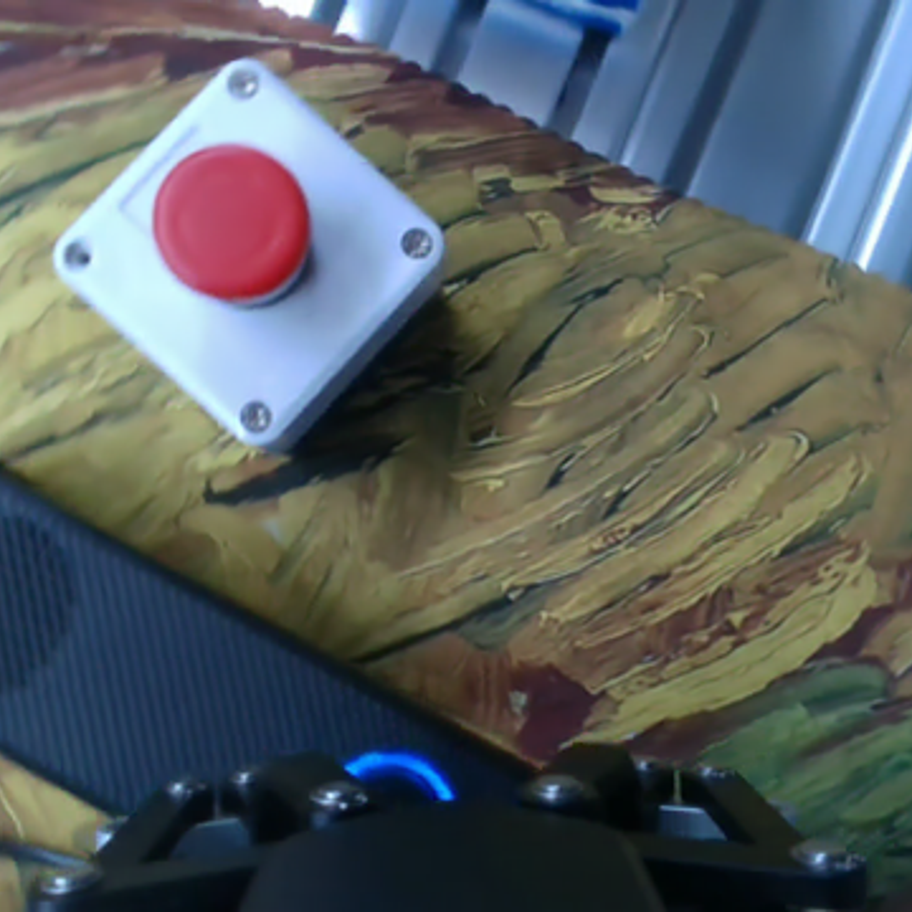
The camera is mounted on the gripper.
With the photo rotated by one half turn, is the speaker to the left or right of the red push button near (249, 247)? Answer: right
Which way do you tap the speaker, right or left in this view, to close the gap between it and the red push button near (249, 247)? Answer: right
